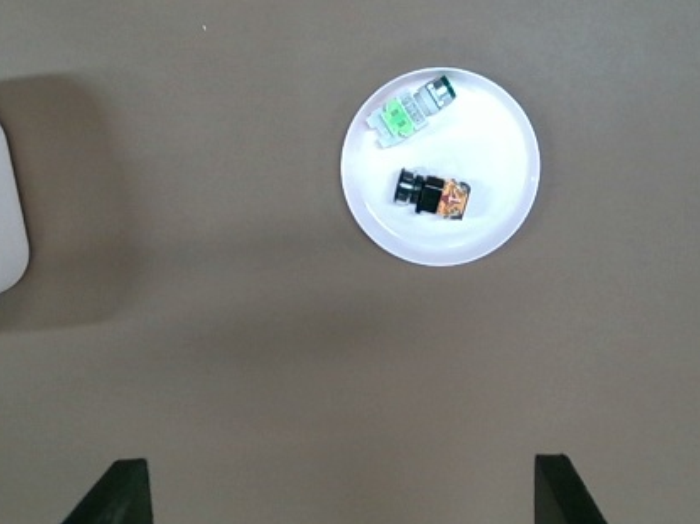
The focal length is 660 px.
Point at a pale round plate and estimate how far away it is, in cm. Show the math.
Position in the image: (479, 144)
Opposite edges: (341, 166), (538, 166)
Size in the image = 538 − 341 = 197 px
Real size ≈ 18.4 cm
Depth = focal length × real size / size in the image = 660 × 18.4 / 197 = 61.6 cm
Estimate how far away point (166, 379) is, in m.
0.68
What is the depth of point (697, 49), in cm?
58.3
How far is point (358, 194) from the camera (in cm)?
62.6
